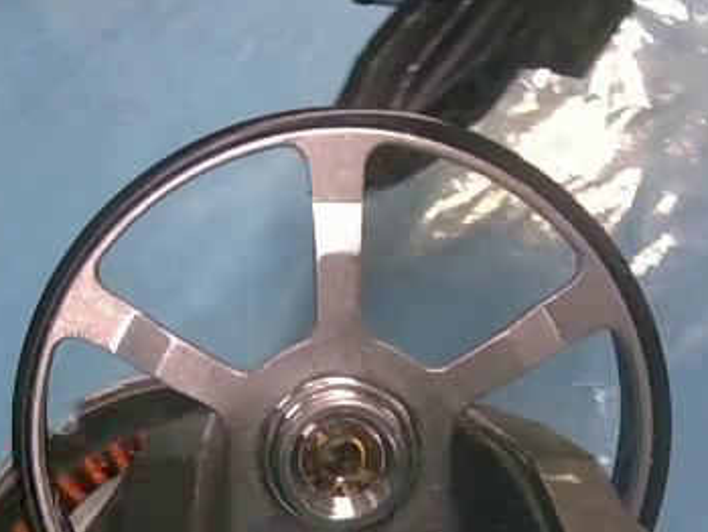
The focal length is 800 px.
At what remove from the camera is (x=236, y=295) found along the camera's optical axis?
0.225 m

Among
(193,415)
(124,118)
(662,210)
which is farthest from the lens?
(124,118)

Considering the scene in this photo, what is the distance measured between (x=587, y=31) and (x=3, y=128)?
0.199 metres

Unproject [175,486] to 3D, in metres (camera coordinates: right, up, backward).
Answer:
(-0.017, -0.021, -0.073)

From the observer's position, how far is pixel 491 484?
0.082 metres

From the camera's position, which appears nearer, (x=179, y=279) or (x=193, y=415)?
(x=193, y=415)

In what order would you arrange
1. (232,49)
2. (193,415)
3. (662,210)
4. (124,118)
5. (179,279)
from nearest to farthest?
(193,415), (179,279), (662,210), (124,118), (232,49)

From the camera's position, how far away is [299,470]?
0.308 ft

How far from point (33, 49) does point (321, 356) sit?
0.281 m

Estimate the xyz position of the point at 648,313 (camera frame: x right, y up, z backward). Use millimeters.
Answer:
(35, -6, -101)

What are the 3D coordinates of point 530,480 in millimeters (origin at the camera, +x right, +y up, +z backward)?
(17, -20, -77)

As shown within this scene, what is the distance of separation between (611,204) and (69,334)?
0.199 metres

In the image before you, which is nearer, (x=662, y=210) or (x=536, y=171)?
(x=536, y=171)

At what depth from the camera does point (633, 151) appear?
27.7 cm

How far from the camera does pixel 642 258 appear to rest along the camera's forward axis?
0.239 meters

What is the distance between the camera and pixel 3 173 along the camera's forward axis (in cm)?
26.5

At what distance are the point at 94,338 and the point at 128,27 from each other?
0.273 meters

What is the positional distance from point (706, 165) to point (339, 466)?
0.217 metres

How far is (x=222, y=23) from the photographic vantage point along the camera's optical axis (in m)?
0.338

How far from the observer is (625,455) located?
106 millimetres

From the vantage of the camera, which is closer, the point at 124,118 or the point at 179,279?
the point at 179,279

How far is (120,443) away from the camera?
15.6 cm

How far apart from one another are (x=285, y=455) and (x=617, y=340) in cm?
4.3
